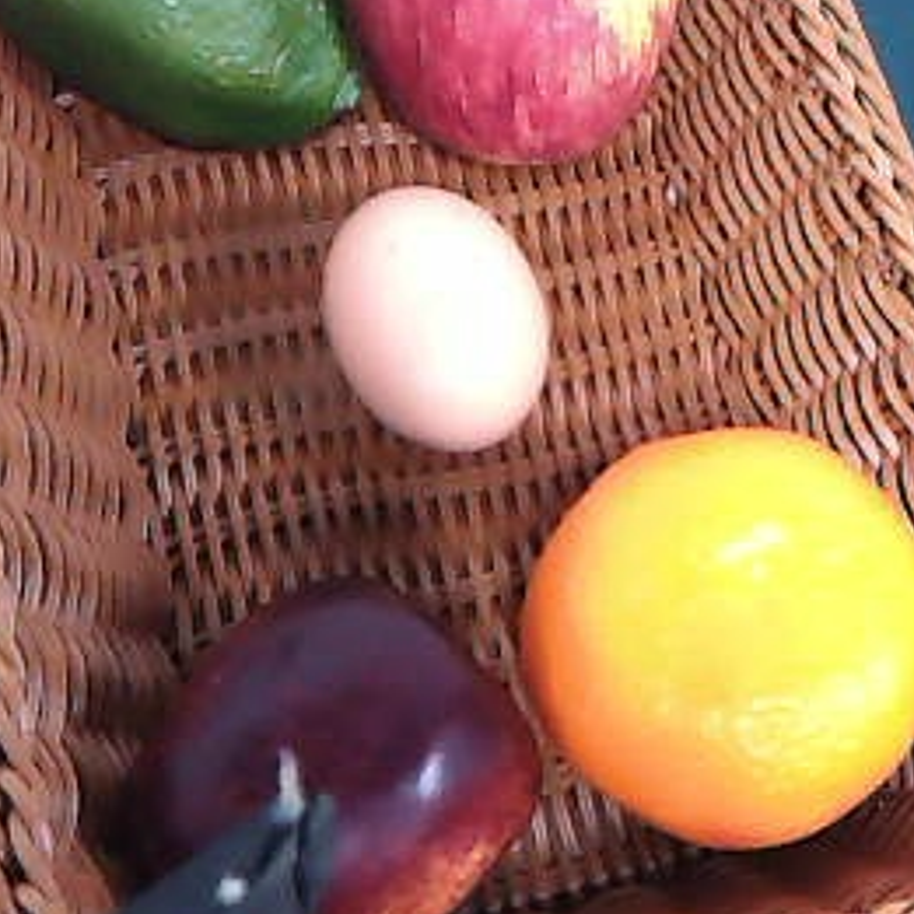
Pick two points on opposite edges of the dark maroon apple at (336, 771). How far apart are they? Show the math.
True size ~ 5.8 cm
Edges: (189, 677), (487, 867)
Size in the image = sqrt((487 - 189)**2 + (867 - 677)**2) = 353 px
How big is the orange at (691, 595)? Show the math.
True size ~ 7.4 cm
Edges: (581, 497), (890, 772)
Size in the image = sqrt((890 - 581)**2 + (772 - 497)**2) = 414 px
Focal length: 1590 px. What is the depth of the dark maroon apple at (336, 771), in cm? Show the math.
Depth = focal length * true size / size in the image = 1590 * 5.8 / 353 = 26.1 cm
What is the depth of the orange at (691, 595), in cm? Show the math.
Depth = focal length * true size / size in the image = 1590 * 7.4 / 414 = 28.4 cm
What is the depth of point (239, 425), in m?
0.336
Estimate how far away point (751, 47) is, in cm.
36.0
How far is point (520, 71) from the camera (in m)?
0.328
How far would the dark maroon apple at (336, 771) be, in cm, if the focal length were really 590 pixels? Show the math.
Depth = focal length * true size / size in the image = 590 * 5.8 / 353 = 9.7 cm
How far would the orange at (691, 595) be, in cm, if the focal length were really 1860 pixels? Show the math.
Depth = focal length * true size / size in the image = 1860 * 7.4 / 414 = 33.2 cm
